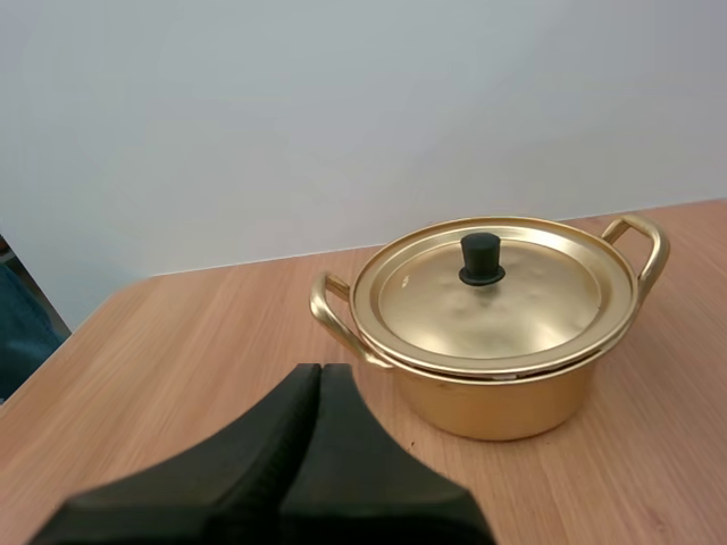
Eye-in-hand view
The segment joining the knob at (x=481, y=260) and the pot at (x=500, y=404) has a length of 8.2 centimetres.
The segment joining the lid at (x=533, y=305) and the surface at (x=261, y=177) has a length of 32.4 centimetres.
The segment joining the surface at (x=44, y=72) and the surface at (x=172, y=245) has a length of 20.2 centimetres.
The segment joining the surface at (x=280, y=77) and the surface at (x=260, y=140) has a length of 6.4 centimetres.
